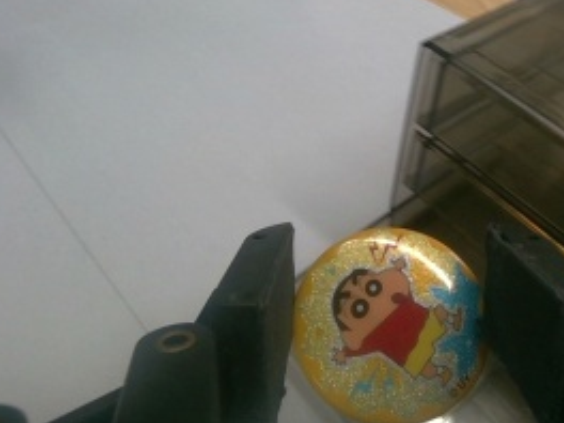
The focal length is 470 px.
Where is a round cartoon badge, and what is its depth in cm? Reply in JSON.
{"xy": [389, 351], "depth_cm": 8.3}
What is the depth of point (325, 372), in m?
0.08
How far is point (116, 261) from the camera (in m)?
0.21
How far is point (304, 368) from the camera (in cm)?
8.4
